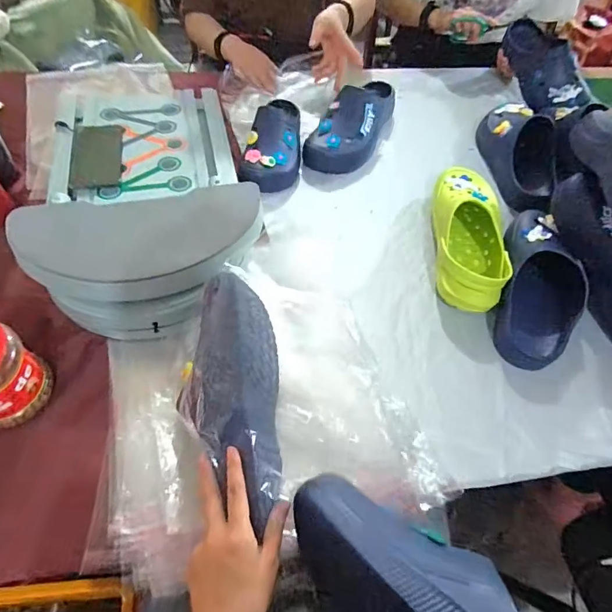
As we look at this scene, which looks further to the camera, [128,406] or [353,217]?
[353,217]

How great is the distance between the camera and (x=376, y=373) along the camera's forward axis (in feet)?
1.821

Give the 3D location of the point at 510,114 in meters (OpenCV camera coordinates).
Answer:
(0.396, -0.371, 0.796)

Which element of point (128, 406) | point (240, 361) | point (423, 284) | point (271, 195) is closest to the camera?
point (240, 361)

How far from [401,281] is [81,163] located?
1.806ft

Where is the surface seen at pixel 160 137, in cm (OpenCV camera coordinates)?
(-25.2, -29.3, 71.3)

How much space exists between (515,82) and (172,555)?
111.4 cm

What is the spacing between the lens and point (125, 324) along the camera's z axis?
537 millimetres

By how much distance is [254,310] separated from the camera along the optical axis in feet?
1.694

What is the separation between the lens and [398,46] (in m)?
1.273

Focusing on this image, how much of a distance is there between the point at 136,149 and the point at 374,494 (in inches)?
25.17

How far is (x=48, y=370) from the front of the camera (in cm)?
52.3

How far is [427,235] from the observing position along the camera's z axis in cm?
70.2

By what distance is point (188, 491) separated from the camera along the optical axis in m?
0.448

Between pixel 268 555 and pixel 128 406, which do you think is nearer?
pixel 268 555

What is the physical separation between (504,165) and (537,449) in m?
0.506

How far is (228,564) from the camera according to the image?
350mm

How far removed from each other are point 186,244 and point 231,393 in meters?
0.235

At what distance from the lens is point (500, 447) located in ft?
1.715

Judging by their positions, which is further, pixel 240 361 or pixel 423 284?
pixel 423 284

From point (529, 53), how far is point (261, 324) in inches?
34.41

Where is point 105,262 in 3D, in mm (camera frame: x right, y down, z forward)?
(-260, -57, 531)

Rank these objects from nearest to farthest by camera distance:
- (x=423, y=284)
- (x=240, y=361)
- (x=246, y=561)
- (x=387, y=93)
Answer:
(x=246, y=561) < (x=240, y=361) < (x=423, y=284) < (x=387, y=93)
